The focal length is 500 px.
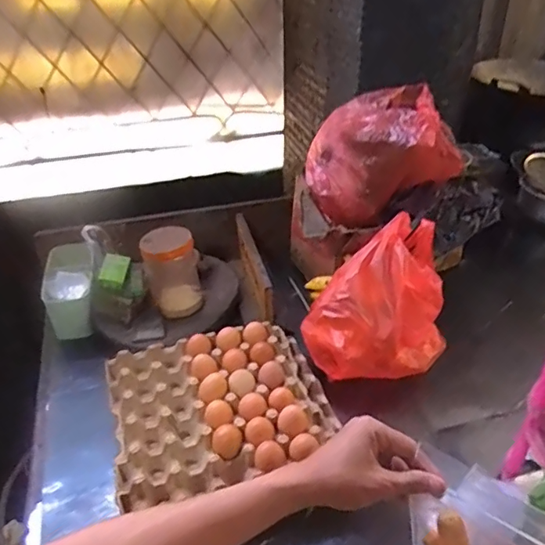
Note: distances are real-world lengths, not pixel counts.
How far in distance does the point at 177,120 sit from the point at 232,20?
0.344 metres

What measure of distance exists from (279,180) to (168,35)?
1.839ft

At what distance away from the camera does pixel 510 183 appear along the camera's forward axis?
1.309m

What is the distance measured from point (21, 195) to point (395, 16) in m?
1.329

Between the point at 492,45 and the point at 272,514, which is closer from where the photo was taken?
the point at 272,514

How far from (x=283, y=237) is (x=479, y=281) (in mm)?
554

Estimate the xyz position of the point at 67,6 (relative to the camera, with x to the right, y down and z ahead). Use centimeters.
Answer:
(-58.7, -76.1, 143.9)

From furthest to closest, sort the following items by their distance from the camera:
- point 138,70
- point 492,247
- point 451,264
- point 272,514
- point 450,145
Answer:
1. point 138,70
2. point 492,247
3. point 451,264
4. point 450,145
5. point 272,514

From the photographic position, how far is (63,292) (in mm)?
960

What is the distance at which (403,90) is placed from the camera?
100.5 centimetres

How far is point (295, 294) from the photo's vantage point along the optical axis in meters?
1.106

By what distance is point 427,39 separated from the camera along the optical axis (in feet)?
3.941

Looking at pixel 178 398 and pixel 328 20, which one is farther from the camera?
pixel 328 20

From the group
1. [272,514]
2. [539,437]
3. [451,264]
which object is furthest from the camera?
[451,264]

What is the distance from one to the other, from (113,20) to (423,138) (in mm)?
1020

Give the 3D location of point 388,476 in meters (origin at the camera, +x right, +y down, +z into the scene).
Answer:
(0.109, 0.191, 0.470)

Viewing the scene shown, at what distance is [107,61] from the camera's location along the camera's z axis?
1471 millimetres

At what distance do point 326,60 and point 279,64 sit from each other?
1.224 feet

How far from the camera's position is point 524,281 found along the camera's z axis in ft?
4.202

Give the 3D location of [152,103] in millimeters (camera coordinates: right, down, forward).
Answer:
(-382, -537, 1598)

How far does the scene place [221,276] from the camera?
3.336ft

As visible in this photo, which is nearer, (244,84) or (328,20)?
(328,20)

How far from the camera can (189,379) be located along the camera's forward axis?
0.802 m
